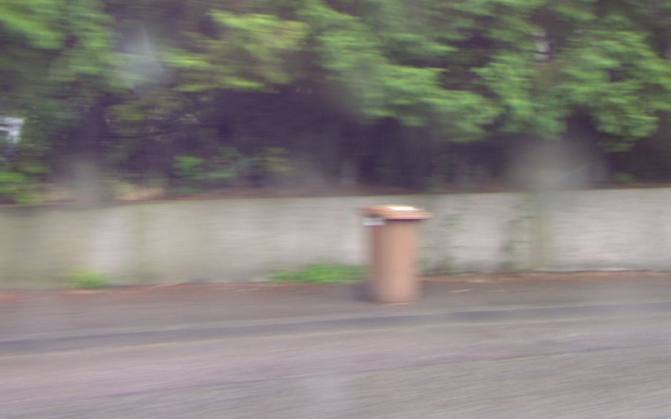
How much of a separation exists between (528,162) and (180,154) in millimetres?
5432

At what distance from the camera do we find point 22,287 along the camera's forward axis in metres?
7.52

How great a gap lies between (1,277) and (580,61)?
21.9 feet

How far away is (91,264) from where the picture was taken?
7943mm

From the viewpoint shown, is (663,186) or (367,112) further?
(663,186)

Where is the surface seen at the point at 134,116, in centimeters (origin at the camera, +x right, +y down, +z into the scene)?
(-210, -93, 814)

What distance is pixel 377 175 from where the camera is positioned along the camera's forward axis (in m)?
10.8

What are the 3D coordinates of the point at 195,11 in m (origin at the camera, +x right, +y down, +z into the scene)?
(-1.52, -2.07, 8.48)

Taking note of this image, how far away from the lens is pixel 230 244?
29.3 ft

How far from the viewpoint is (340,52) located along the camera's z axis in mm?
8284

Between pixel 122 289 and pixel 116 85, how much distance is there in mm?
2063

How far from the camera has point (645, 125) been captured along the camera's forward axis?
10.7 metres

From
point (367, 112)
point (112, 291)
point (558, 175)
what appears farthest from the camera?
point (558, 175)

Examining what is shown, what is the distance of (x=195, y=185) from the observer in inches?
354

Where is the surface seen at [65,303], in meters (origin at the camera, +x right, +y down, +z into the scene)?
(-2.65, 0.91, 7.56)

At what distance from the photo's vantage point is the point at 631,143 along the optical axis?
12.8 m

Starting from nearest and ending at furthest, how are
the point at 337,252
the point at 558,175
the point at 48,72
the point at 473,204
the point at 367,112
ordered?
1. the point at 48,72
2. the point at 367,112
3. the point at 337,252
4. the point at 473,204
5. the point at 558,175

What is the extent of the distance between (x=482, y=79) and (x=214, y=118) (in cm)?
309

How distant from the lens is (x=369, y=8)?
29.9ft

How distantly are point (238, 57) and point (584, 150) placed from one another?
6873 millimetres

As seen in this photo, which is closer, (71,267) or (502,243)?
(71,267)

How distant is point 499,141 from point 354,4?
9.51ft

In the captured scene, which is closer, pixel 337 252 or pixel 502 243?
pixel 337 252
